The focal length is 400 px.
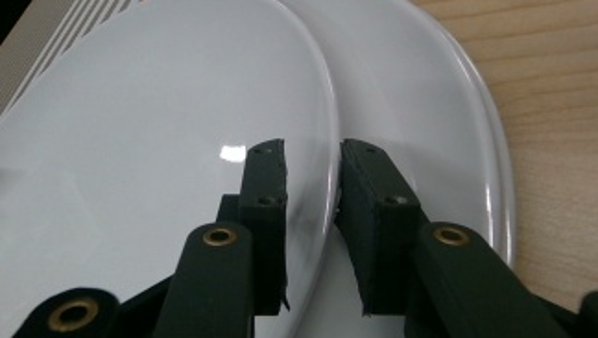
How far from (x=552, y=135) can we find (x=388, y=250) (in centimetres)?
6.7

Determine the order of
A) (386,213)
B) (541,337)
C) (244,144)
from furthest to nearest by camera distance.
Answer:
(244,144) > (386,213) > (541,337)

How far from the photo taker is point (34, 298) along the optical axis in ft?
0.54

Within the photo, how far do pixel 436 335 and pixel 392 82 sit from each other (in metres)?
0.07

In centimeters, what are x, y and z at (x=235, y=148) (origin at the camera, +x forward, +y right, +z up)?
(16.1, -2.6, 0.8)

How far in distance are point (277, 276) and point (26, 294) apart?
5.89 inches

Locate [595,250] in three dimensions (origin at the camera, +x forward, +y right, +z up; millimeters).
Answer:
(94, 67, -18)

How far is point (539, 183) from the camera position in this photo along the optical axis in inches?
4.15

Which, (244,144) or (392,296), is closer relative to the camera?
(392,296)

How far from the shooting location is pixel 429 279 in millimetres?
64

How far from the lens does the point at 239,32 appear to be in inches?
6.41

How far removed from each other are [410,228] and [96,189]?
6.33 inches

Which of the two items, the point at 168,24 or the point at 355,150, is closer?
the point at 355,150

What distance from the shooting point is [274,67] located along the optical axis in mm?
146

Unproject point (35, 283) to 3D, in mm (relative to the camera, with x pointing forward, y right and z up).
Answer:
(170, -114, -50)

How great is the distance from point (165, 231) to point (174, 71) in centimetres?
7.5

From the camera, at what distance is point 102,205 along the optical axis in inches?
7.09

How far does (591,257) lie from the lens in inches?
3.70

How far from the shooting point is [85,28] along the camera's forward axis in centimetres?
34.4

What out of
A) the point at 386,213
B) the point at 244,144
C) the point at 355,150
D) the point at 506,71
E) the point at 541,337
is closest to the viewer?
the point at 541,337

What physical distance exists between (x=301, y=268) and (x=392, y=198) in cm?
2.8

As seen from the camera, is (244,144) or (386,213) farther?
(244,144)

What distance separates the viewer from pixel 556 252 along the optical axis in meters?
0.10
